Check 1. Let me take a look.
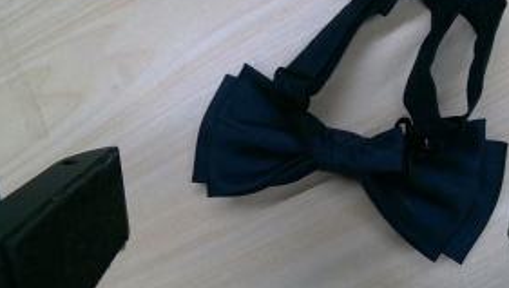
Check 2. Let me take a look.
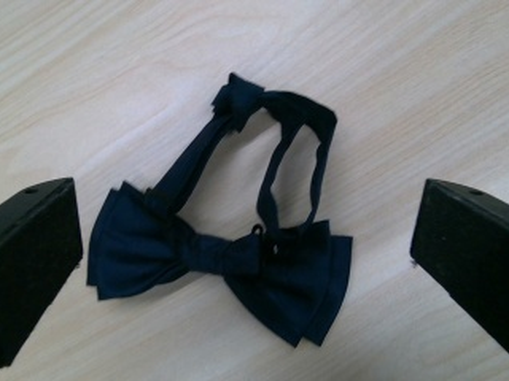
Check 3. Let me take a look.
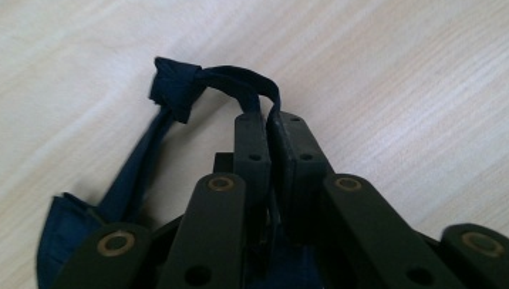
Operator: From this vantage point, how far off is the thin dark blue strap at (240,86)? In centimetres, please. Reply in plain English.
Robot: About 10.4cm from the camera.
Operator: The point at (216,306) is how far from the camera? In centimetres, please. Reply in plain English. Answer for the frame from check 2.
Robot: Close to 15.9cm.
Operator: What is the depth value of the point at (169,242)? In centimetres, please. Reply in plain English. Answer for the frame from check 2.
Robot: The camera is 14.8cm from the point at (169,242).
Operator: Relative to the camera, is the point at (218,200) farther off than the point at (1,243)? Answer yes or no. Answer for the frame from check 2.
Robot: Yes.
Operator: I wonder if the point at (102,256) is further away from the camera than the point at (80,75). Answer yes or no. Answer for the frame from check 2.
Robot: No.
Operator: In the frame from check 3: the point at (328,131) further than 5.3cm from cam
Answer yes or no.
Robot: Yes.
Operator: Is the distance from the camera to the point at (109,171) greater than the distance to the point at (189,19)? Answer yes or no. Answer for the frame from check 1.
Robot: No.
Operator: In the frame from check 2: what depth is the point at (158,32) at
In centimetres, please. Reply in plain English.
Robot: The depth is 17.4cm.
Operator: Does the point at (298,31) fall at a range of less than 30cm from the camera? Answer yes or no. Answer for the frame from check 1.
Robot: Yes.
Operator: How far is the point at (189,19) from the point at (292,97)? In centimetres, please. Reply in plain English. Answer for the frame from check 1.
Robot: The distance is about 7.1cm.
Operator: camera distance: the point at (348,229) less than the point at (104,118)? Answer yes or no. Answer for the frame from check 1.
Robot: Yes.
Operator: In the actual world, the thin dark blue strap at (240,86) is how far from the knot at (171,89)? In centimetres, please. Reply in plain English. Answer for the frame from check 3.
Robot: Around 2.4cm.
